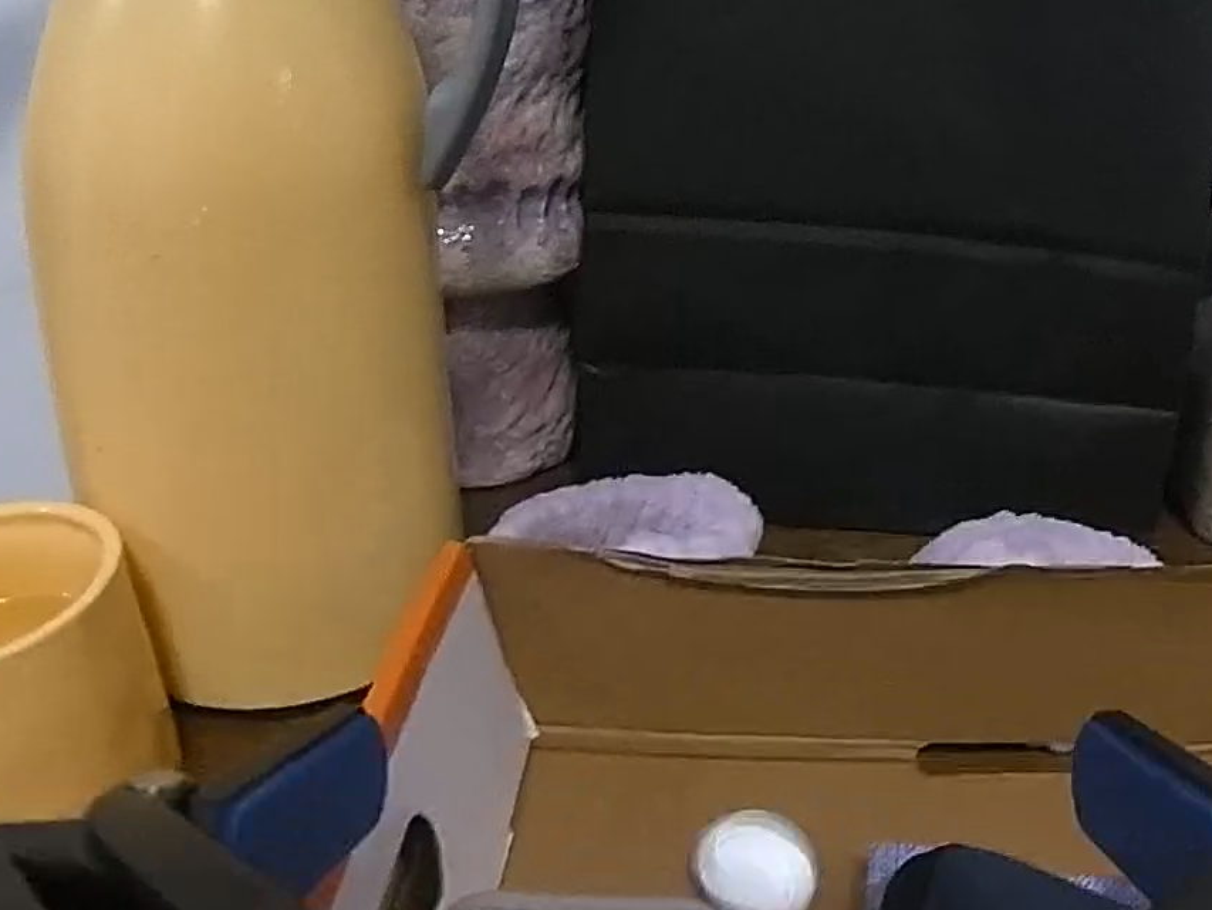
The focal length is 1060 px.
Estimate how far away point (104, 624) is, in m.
0.241
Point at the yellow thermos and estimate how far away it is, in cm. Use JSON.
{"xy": [235, 241], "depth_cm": 26.3}
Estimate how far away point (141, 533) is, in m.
0.284
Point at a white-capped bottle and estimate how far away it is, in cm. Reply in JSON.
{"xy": [756, 866], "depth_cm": 25.0}
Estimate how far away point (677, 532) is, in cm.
34.7
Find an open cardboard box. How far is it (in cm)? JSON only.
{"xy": [874, 653], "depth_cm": 29.5}
